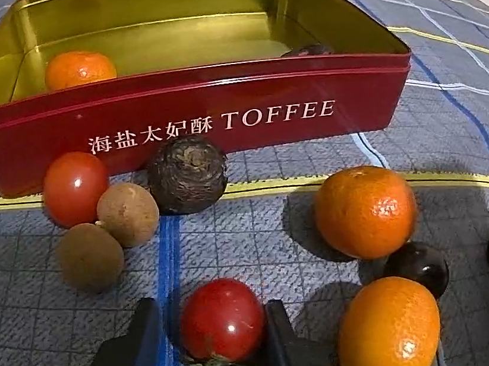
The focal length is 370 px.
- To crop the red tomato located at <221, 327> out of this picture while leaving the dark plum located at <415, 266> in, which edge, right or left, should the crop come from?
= left
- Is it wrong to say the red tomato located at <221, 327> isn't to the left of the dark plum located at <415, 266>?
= yes
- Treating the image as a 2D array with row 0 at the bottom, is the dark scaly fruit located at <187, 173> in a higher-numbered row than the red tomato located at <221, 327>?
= yes
